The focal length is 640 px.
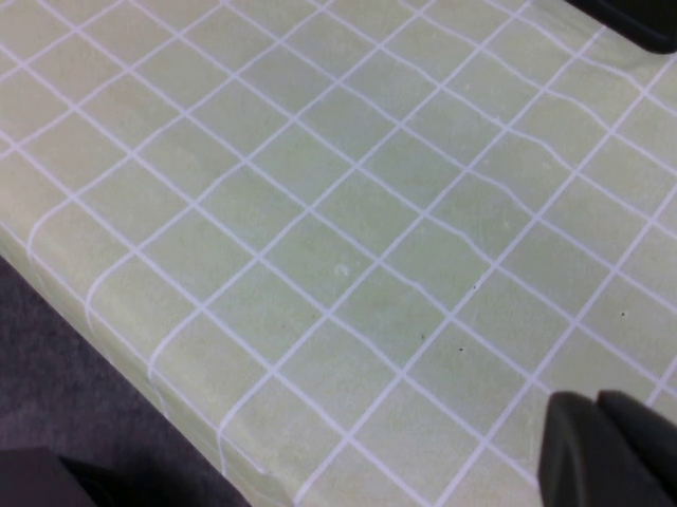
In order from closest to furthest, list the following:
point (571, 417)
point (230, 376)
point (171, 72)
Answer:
1. point (571, 417)
2. point (230, 376)
3. point (171, 72)

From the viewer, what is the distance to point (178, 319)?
12.43 inches

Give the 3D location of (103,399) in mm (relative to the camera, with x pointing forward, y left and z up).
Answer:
(1074, 388, -220)

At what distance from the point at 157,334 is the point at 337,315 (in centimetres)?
8.9

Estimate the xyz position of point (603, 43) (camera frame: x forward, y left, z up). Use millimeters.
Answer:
(413, -170, 143)

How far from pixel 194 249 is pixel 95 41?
0.16 m

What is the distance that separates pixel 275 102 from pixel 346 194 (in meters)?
0.07

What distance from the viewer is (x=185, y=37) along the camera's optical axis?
0.40 m

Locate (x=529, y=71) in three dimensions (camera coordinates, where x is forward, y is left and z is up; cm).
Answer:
(40.0, -11.9, 12.2)

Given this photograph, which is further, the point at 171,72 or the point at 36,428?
the point at 36,428

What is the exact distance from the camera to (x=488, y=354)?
0.32m

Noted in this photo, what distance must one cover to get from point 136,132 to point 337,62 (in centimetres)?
12.8

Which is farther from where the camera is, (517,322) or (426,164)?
(426,164)

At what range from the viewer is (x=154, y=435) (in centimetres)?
105.1

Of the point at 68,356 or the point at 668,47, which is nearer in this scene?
the point at 668,47

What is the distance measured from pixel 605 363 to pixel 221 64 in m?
0.27

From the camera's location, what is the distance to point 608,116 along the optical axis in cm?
38.7

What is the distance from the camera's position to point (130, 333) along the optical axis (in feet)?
1.03

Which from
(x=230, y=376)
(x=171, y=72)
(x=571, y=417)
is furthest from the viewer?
(x=171, y=72)

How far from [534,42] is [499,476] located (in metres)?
0.27

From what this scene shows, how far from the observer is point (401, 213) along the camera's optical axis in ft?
1.15

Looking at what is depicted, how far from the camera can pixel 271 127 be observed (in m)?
0.37

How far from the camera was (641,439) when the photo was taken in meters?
0.10
